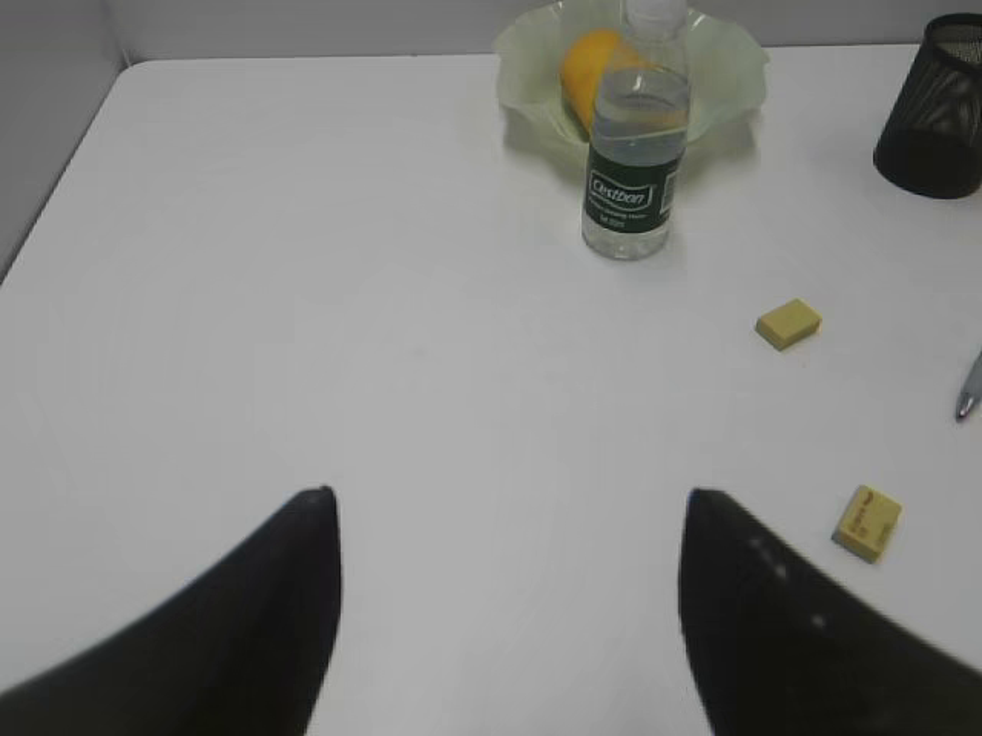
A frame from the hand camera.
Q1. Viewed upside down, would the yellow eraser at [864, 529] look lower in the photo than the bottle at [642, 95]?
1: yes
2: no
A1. 2: no

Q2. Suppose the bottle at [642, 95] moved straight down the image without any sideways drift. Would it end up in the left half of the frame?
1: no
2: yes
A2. 1: no

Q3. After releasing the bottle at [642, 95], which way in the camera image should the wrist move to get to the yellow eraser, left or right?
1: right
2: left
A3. 1: right

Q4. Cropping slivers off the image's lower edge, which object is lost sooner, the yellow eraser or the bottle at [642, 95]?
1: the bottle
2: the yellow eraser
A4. 2: the yellow eraser

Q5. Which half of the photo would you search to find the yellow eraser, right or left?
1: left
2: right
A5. 2: right

